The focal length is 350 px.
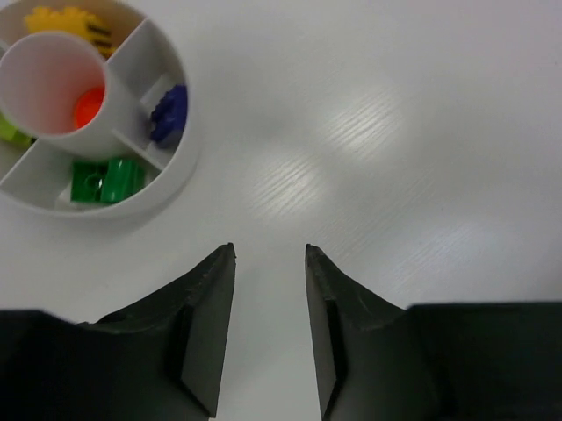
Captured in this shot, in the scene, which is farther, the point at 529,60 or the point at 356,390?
the point at 529,60

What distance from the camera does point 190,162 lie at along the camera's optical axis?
10.82 inches

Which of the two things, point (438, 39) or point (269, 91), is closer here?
point (269, 91)

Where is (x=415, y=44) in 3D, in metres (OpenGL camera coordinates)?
(0.134, 0.170, -0.347)

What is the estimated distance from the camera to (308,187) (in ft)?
1.07

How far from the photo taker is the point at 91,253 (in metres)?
0.30

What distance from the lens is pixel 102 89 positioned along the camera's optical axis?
252 millimetres

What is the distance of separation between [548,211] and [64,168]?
448mm

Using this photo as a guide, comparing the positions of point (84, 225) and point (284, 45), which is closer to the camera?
point (84, 225)

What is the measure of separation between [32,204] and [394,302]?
11.98 inches

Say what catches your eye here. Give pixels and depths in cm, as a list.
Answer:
- white round dish (186, 146): 23.9 cm

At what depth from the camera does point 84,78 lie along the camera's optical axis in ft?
0.78

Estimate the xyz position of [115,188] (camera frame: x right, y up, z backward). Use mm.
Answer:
(-122, 17, -247)

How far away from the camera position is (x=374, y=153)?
0.34m

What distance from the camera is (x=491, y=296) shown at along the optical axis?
33.8cm

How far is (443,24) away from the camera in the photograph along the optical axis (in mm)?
352

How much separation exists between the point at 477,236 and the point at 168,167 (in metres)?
0.30

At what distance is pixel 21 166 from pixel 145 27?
0.12 m
